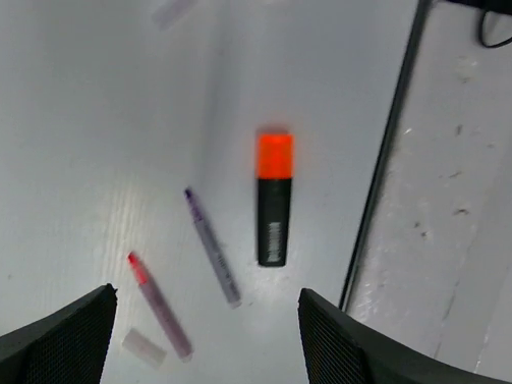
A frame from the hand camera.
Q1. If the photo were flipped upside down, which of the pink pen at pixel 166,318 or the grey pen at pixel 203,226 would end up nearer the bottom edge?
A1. the grey pen

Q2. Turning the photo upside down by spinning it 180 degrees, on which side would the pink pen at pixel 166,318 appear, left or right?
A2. right

